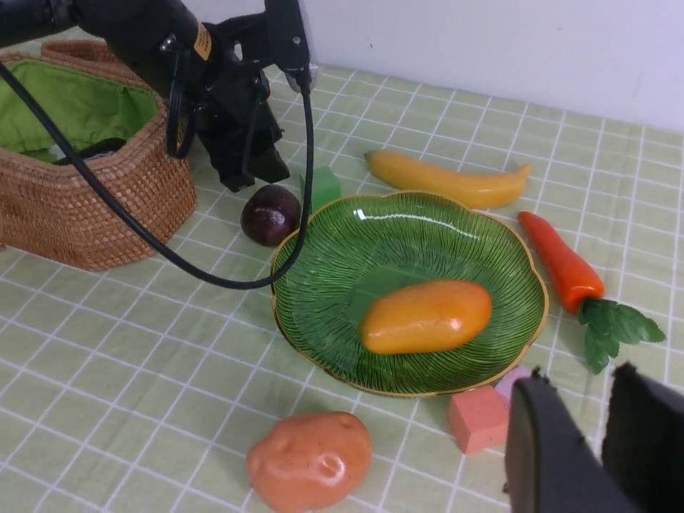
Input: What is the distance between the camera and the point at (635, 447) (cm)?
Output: About 10.3 cm.
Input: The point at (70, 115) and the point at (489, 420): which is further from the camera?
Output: The point at (70, 115).
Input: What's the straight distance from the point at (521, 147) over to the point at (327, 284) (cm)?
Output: About 32.4 cm.
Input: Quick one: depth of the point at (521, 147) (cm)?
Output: About 79.4 cm.
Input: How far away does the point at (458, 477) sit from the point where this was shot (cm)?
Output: About 50.2 cm.
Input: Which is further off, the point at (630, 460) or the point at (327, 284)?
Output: The point at (327, 284).
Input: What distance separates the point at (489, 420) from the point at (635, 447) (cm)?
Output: About 41.1 cm.
